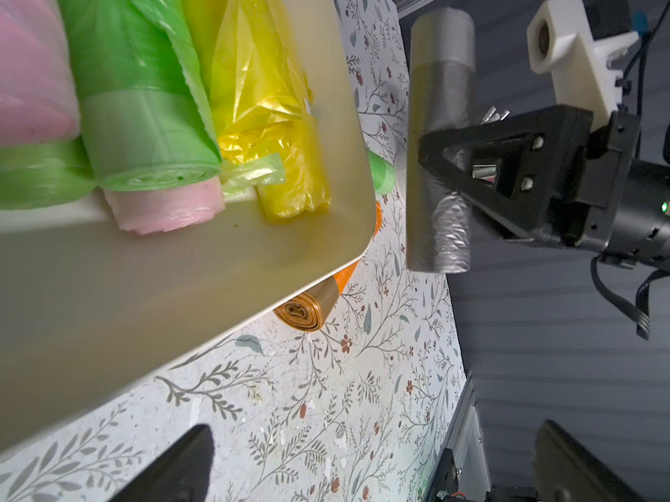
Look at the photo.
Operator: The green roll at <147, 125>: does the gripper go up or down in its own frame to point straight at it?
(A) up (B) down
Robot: A
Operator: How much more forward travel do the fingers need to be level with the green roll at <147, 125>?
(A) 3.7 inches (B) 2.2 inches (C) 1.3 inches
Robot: B
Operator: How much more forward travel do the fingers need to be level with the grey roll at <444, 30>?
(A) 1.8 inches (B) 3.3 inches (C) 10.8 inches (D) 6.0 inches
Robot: D
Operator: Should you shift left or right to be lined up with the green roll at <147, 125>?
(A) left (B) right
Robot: A
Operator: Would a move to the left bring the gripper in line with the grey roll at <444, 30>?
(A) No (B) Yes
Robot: A
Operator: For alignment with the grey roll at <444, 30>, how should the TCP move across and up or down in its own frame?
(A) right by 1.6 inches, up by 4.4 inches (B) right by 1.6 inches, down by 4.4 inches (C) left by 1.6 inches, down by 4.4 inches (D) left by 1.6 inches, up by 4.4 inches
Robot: A
